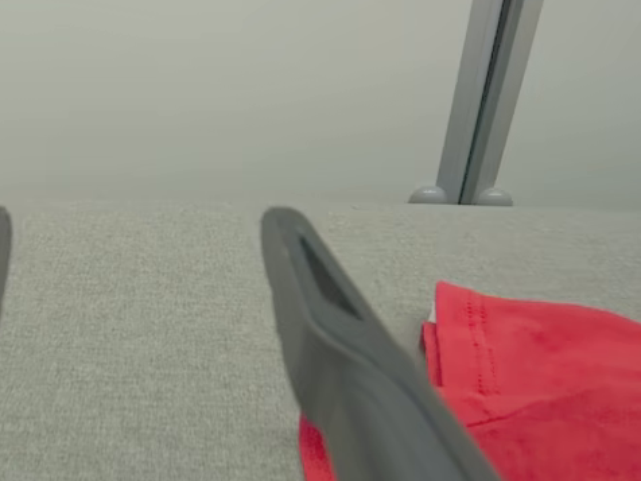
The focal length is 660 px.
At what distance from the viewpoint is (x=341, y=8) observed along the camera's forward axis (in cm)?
67.0

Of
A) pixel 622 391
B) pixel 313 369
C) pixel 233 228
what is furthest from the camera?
pixel 233 228

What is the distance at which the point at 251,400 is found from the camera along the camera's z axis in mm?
280

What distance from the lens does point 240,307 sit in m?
0.34

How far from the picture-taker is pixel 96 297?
1.089ft

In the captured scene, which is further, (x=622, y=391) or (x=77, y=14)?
(x=77, y=14)

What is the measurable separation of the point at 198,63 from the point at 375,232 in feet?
1.13

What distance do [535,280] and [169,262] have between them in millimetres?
196

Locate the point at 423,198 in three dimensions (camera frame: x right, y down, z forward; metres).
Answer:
(0.112, -0.049, 0.798)

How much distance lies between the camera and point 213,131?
720 millimetres

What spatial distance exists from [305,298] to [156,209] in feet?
1.18

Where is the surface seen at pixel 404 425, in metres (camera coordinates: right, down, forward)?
(0.008, 0.019, 0.073)

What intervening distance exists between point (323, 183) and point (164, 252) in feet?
1.33

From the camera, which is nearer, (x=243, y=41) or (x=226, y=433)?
(x=226, y=433)

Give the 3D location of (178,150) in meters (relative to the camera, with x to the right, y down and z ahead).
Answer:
(-0.157, -0.101, 0.727)

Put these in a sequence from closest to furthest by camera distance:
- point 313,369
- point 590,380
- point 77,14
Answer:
point 313,369 → point 590,380 → point 77,14

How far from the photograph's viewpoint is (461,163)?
0.79 metres

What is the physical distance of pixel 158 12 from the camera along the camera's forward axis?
25.40 inches

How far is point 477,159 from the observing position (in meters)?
0.79

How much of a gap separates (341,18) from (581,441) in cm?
53.1

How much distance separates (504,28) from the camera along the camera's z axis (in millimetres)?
722

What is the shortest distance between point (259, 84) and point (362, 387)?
65.1cm

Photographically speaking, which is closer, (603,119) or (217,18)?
(217,18)
